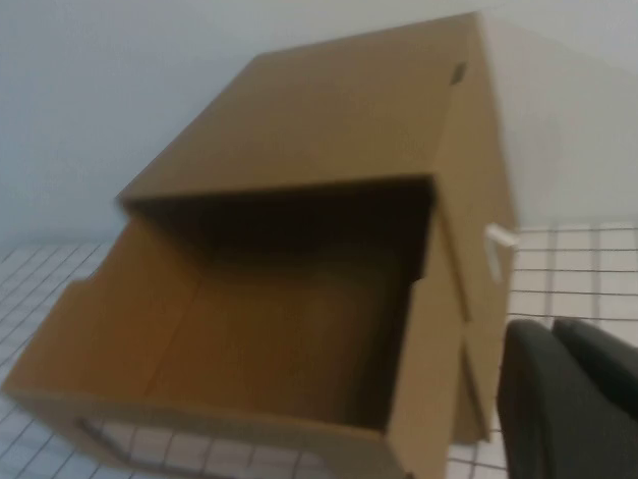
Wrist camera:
Prompt: How far is it from the spot at pixel (x=250, y=111) over to the spot at pixel (x=35, y=280) (millimeters)? Return JSON.
Response: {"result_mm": 667}

Prompt: Find the distance between the spot at pixel (x=250, y=111) and the camera. (Unit: millimeters) Return JSON.
Response: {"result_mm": 605}

Prompt: The spot at pixel (x=331, y=85) is how far from the camera (millimeters)? Return JSON.
Response: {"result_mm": 593}

Prompt: Judging from the image, how far is the spot at pixel (x=331, y=85) from the spot at pixel (x=510, y=319) (millimeters)? Return JSON.
Response: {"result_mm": 317}

Prompt: For the spot at pixel (x=40, y=62) and the spot at pixel (x=169, y=312), whose distance to the camera is larger? Return JSON.
Response: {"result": "spot at pixel (x=40, y=62)"}

Prompt: From the spot at pixel (x=520, y=242), how far is the spot at pixel (x=40, y=62) (millimeters)? Return JSON.
Response: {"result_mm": 689}

Prompt: What's the z-distance of the spot at pixel (x=510, y=319) from the camera (millimeters)? Return JSON.
Response: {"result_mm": 675}

